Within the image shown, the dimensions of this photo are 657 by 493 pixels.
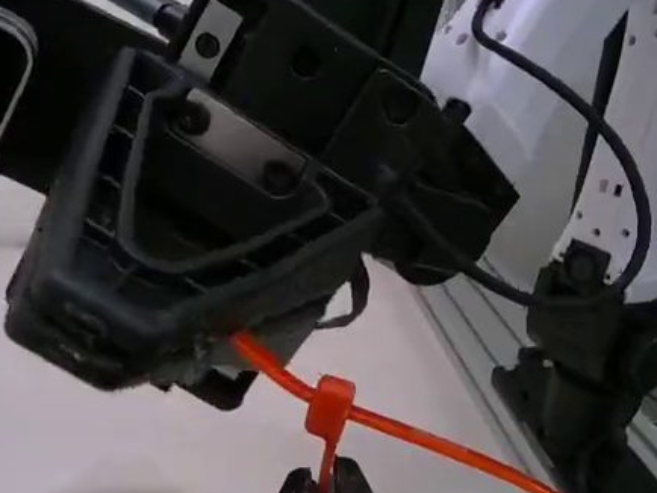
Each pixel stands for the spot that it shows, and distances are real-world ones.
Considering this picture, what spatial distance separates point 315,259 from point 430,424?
0.47m

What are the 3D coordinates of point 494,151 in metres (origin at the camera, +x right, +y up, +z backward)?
(0.072, 0.041, -0.260)

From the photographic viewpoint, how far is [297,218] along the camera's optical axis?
0.394ft

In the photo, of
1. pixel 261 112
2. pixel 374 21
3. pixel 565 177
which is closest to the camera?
pixel 261 112

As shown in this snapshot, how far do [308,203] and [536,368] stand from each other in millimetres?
467

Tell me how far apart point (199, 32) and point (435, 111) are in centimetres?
6.0

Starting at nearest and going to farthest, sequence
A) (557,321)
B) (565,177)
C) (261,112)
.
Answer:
(261,112), (557,321), (565,177)

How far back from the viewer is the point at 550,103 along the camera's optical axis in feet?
0.89

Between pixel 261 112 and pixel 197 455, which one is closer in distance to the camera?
pixel 261 112

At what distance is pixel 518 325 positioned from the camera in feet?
2.11

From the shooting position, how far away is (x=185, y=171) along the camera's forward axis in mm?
124

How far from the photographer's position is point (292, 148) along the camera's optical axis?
133 mm

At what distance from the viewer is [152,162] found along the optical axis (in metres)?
0.12

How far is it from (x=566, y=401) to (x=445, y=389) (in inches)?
6.88

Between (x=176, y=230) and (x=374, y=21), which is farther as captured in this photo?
(x=374, y=21)

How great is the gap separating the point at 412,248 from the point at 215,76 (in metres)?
0.12

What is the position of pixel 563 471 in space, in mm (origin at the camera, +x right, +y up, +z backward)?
(179, -171, -441)

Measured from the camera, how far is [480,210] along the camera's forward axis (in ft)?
0.81

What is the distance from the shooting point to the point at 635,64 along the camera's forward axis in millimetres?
353

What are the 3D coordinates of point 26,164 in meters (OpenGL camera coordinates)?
(-0.081, 0.022, -0.159)

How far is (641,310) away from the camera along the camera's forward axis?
380 millimetres

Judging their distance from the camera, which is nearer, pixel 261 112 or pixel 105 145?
pixel 105 145

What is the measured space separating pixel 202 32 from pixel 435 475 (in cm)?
43.9
